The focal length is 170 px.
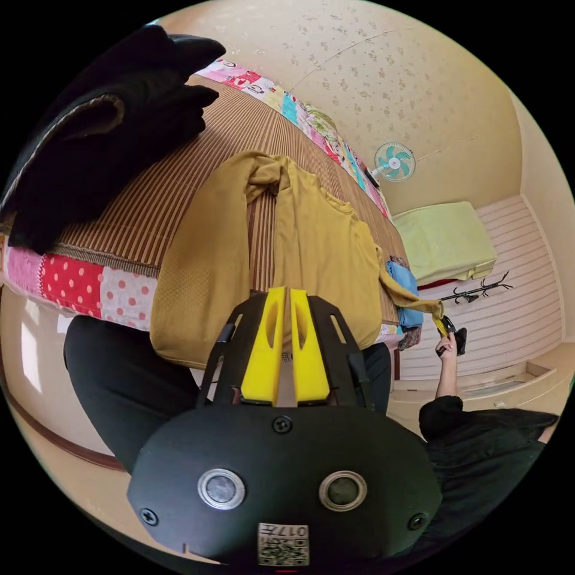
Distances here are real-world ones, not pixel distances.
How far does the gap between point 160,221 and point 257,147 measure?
364 millimetres

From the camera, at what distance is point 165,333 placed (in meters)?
0.163

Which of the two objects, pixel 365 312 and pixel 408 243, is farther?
pixel 408 243

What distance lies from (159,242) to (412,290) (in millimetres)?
1141

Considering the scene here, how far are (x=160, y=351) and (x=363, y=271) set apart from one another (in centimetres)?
58.4

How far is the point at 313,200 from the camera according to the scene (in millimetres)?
437

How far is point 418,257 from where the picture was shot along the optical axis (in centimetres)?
187.4

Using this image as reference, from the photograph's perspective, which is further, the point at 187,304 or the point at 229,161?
the point at 229,161

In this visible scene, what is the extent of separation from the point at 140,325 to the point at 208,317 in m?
0.097

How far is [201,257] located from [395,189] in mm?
2531

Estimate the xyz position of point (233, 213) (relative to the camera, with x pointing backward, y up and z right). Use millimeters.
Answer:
(-233, 121, -84)

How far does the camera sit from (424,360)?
2.017m

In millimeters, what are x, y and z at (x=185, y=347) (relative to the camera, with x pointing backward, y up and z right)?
(-180, -67, -127)

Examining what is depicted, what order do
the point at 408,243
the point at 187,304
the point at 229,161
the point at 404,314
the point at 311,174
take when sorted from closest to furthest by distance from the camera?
the point at 187,304
the point at 229,161
the point at 311,174
the point at 404,314
the point at 408,243

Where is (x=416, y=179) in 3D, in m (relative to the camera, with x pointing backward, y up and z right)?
(-1.479, 1.443, 1.618)

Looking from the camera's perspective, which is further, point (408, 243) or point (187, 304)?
point (408, 243)

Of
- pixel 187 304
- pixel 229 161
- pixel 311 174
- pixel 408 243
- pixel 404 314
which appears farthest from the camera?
pixel 408 243

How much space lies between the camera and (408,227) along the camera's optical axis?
2.012 meters

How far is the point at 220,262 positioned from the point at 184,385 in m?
0.193

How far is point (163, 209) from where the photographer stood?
0.591 feet

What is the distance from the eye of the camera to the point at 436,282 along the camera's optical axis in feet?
6.467

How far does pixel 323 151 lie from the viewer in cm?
72.9

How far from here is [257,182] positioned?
0.291m
